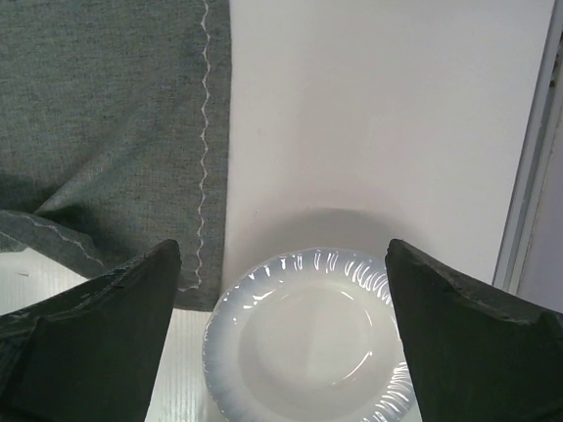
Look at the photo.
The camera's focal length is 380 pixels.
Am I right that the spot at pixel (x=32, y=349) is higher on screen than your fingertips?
no
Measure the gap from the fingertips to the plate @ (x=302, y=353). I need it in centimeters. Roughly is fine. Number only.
26
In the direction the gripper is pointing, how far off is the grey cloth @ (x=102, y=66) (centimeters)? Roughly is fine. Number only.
21
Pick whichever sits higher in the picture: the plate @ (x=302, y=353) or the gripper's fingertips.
the gripper's fingertips
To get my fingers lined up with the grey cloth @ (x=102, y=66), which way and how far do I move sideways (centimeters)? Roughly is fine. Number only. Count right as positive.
-15
